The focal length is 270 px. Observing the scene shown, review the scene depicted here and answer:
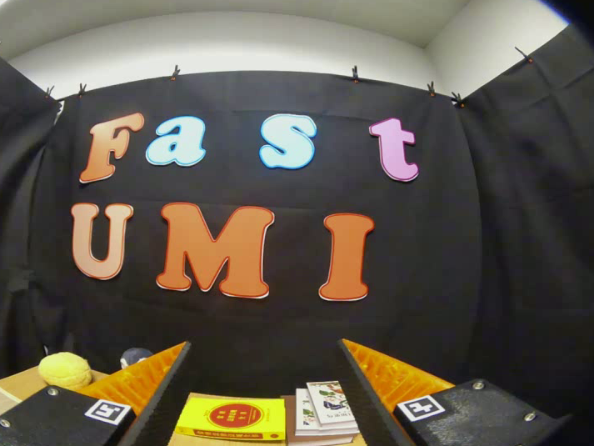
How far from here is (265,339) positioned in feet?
2.537

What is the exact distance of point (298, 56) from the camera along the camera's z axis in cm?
119.9

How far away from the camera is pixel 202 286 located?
79.7 cm

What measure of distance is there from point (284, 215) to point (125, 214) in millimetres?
565

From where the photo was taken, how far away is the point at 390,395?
0.282 feet

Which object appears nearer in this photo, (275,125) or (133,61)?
(275,125)

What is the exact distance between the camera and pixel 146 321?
30.22 inches

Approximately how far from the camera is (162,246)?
816mm

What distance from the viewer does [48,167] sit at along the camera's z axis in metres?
0.843

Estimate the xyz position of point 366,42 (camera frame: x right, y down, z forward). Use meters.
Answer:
(0.472, -1.276, 1.295)

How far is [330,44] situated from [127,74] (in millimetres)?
1163

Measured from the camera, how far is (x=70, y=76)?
1.061 m

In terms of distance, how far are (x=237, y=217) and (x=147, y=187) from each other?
358 millimetres

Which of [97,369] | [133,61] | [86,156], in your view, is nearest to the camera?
[97,369]

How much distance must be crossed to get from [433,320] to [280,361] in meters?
0.544

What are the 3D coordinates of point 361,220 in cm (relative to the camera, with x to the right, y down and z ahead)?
(20.6, -1.0, 86.0)

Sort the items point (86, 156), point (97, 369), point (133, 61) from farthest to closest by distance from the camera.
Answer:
point (133, 61) → point (86, 156) → point (97, 369)

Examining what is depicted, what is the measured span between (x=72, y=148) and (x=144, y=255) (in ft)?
2.388

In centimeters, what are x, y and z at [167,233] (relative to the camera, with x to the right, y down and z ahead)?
(-42.5, 3.5, 82.5)

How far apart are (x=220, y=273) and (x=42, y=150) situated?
115.5 centimetres

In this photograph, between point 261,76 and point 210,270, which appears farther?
point 261,76

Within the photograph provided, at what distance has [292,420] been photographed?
0.497 meters
